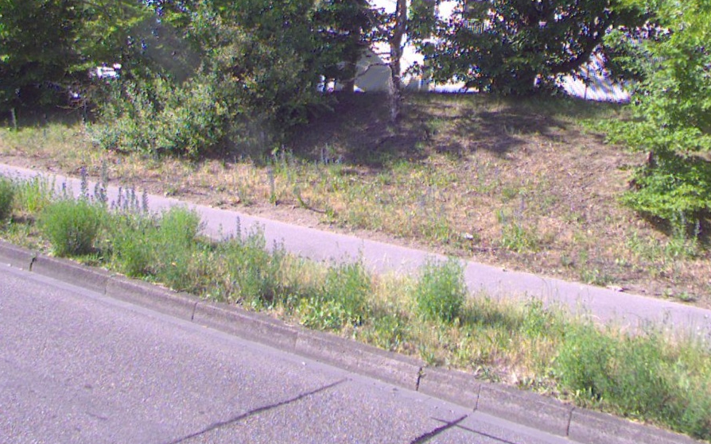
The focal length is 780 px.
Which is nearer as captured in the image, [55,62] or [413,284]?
[413,284]

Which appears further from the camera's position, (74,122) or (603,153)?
(74,122)

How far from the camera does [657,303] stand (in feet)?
27.1

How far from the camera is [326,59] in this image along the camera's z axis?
1465cm

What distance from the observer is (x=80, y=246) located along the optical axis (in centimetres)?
742

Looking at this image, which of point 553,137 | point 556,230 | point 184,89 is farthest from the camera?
point 184,89

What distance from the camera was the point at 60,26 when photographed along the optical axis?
17.2m

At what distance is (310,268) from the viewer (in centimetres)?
761

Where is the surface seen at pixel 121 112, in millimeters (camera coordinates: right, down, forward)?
(-4500, -2031, 14891)

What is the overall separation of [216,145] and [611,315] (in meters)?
8.21

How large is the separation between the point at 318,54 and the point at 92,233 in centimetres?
912

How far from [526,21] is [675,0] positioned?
590 centimetres

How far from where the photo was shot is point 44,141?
49.8 feet

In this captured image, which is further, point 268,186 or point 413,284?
point 268,186

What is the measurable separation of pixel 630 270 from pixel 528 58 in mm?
6175

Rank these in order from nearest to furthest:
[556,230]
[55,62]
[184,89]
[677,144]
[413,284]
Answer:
[413,284] → [677,144] → [556,230] → [184,89] → [55,62]

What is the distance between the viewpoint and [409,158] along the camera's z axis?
13.0 m

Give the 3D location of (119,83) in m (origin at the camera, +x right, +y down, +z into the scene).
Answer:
(-4.55, -2.57, 14.88)

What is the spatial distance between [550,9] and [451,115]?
2.65 m

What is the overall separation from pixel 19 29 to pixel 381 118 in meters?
7.77

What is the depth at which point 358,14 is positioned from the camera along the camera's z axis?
53.7 feet

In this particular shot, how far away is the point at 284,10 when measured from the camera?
14933mm

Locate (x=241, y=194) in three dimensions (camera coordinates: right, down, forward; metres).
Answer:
(-1.70, -0.40, 11.65)
